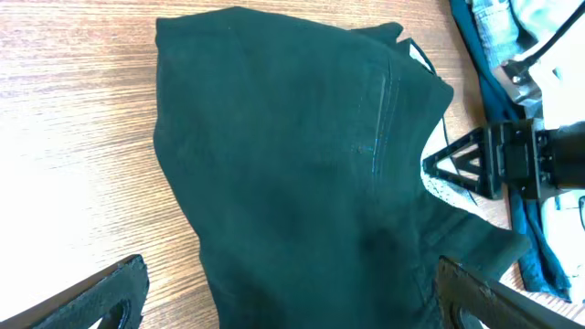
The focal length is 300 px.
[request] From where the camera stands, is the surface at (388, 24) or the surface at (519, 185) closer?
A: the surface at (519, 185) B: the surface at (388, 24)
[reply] A
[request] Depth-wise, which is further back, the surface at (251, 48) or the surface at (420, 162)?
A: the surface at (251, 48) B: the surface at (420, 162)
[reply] B
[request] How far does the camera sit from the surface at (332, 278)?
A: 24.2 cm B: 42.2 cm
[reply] A
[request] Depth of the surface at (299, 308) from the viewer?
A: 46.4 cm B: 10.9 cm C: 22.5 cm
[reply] C
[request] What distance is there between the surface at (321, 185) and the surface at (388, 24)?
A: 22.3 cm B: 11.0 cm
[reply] A
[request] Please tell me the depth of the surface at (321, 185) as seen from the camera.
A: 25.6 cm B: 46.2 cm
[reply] A
